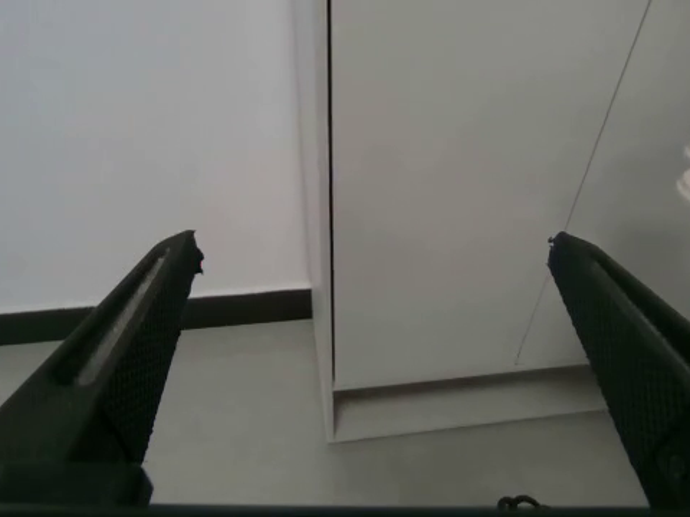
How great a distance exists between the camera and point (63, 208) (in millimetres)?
722

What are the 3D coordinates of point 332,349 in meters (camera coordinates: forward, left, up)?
(0.581, 0.017, -0.114)

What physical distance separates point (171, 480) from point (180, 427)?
0.280 feet

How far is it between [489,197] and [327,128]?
189 mm

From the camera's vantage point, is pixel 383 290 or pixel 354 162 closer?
pixel 354 162

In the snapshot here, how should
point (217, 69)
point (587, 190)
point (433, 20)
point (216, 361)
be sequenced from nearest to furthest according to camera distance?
point (433, 20)
point (587, 190)
point (217, 69)
point (216, 361)

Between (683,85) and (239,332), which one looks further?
(239,332)

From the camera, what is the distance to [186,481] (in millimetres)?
686

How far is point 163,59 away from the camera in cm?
62.8

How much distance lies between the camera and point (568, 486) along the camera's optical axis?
0.696 metres

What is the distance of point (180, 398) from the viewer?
784 millimetres

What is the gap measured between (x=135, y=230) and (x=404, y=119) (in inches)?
21.10

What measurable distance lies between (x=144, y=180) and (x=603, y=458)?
837 millimetres

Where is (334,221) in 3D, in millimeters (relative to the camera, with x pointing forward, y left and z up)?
(465, 12, 36)

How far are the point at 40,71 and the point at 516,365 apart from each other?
77.2 centimetres

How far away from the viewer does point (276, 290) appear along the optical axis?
87.5 cm

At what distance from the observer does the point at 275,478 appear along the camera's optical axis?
0.693m

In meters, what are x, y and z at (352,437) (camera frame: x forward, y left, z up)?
(0.734, -0.010, -0.283)

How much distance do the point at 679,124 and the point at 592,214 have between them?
0.381 feet

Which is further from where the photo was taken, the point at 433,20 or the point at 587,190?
the point at 587,190

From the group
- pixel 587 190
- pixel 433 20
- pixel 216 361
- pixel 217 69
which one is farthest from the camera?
pixel 216 361

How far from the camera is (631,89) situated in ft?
1.432

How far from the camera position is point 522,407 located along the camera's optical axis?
77.9 cm
